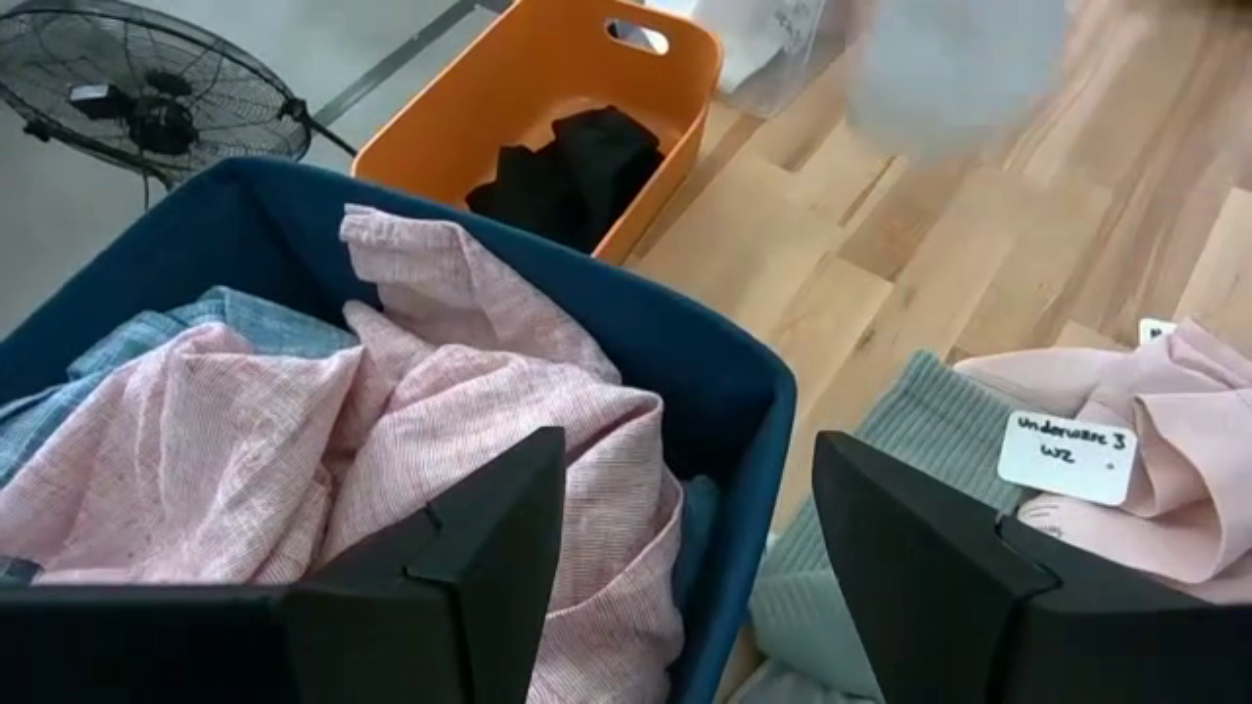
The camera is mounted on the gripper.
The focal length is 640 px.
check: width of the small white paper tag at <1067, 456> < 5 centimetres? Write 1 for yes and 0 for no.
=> 1
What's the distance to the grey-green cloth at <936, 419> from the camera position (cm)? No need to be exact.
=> 32 centimetres from the camera.
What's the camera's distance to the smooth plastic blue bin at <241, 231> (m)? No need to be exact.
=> The depth is 0.29 metres.
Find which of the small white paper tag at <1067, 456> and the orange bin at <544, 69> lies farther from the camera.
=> The orange bin is farther.
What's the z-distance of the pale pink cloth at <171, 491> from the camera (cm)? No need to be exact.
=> 19 centimetres, roughly.
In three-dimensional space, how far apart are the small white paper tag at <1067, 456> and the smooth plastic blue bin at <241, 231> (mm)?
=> Somewhere around 396 millimetres.
